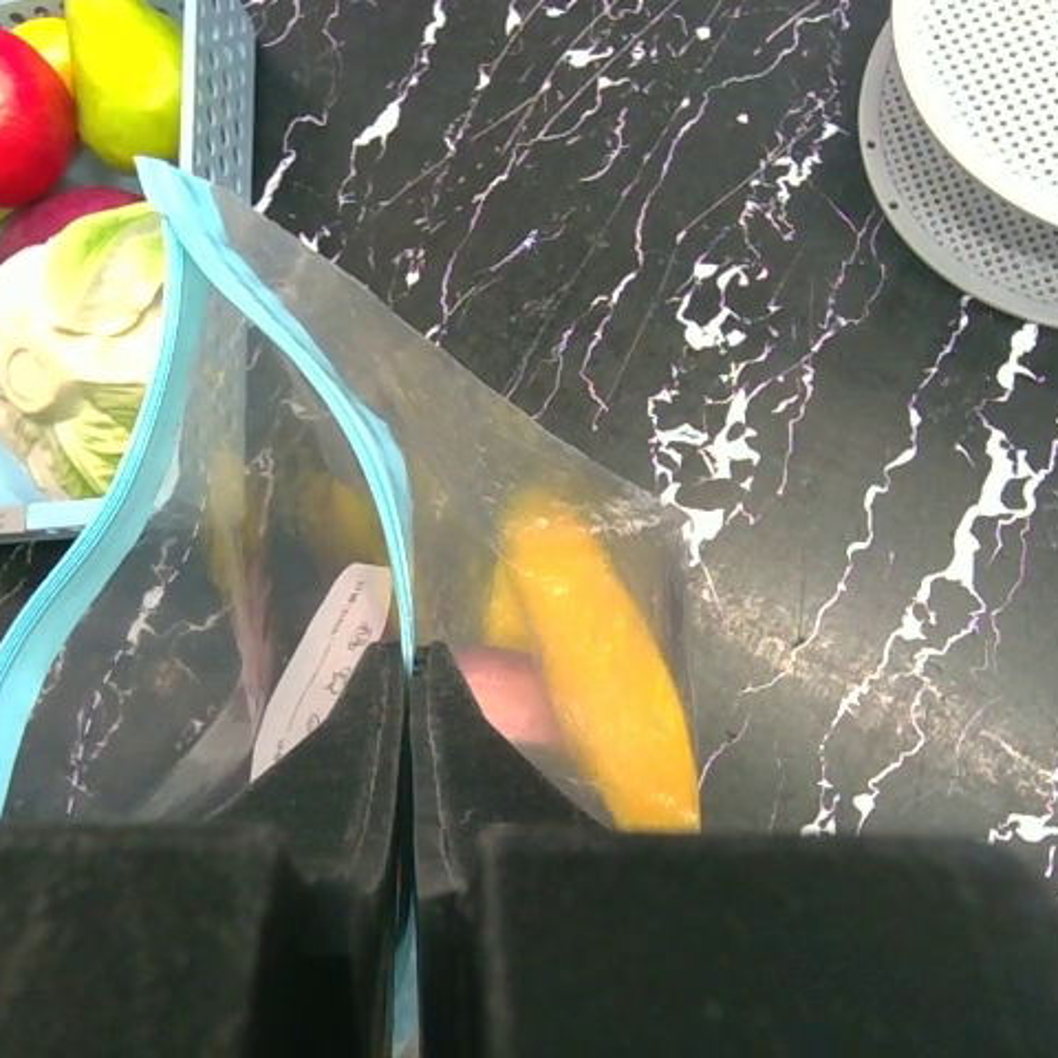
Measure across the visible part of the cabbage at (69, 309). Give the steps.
Real size ≈ 11.1 cm
Opposite edges: (20, 458), (102, 211)
Size in pixels = √((102 − 20)² + (458 − 211)²) = 260 px
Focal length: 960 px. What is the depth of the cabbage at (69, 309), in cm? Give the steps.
Distance from the camera = focal length × real size / size in pixels = 960 × 11.1 / 260 = 41.0 cm
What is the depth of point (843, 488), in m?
0.381
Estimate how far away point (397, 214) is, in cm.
45.5
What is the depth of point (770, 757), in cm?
36.9
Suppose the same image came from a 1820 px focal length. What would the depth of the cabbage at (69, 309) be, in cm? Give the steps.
Distance from the camera = focal length × real size / size in pixels = 1820 × 11.1 / 260 = 77.7 cm
